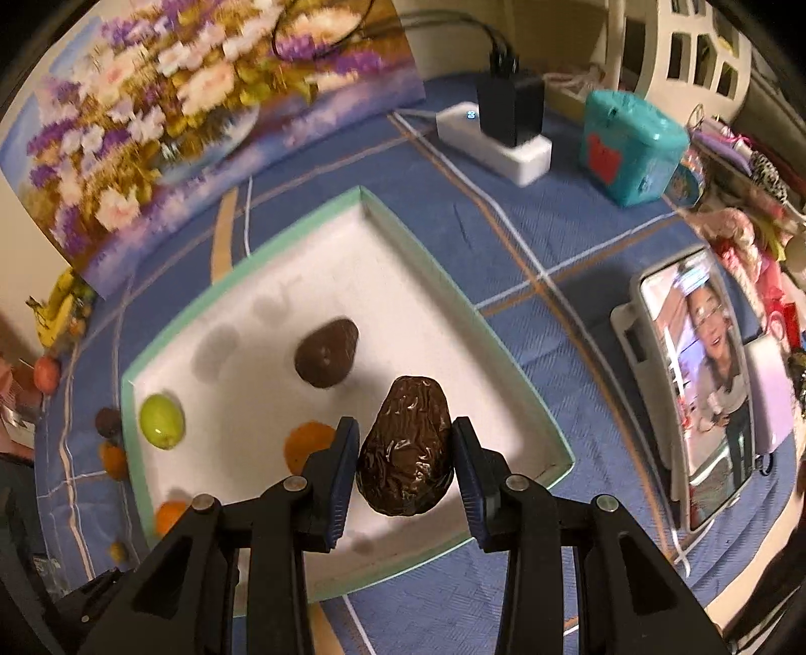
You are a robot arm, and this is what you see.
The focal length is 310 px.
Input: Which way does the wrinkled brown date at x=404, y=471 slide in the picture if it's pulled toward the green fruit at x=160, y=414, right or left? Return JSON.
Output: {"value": "left"}
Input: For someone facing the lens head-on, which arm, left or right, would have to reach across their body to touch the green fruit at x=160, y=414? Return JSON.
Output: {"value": "left"}
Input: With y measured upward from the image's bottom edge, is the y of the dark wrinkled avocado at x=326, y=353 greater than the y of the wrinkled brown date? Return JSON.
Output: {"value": "yes"}
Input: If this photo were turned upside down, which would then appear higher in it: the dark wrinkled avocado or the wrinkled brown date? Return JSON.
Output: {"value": "the wrinkled brown date"}
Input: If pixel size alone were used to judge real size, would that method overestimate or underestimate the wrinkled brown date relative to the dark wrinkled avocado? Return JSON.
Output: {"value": "overestimate"}
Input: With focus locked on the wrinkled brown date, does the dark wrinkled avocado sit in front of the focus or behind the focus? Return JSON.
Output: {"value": "behind the focus"}
